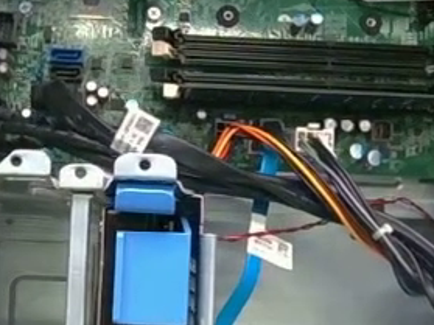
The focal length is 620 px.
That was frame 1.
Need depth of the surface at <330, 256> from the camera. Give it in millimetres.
343
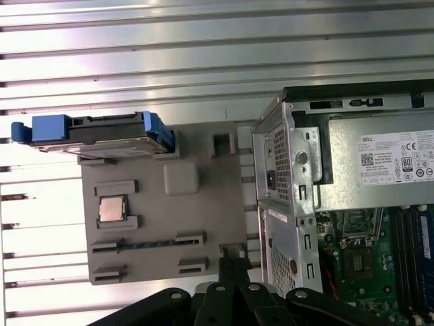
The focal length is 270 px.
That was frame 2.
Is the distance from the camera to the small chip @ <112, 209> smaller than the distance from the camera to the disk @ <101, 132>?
no
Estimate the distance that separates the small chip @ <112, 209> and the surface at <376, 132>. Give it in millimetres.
314
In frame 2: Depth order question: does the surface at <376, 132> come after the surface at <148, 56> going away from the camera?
no
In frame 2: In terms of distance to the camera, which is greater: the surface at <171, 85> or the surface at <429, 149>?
surface at <171, 85>
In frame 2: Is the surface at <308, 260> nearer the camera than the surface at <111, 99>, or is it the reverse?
surface at <308, 260>
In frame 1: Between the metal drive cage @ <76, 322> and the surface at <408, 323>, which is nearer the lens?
metal drive cage @ <76, 322>
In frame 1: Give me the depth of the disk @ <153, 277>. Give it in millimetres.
170
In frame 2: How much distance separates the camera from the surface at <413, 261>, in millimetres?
356
